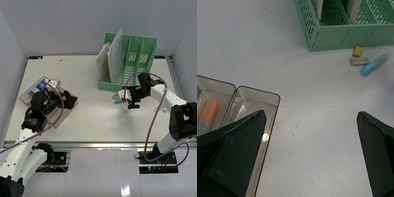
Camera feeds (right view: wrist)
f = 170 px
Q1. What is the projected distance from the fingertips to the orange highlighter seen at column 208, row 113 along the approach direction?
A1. Still 84 millimeters.

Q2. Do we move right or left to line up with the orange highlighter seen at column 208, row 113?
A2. That's left.

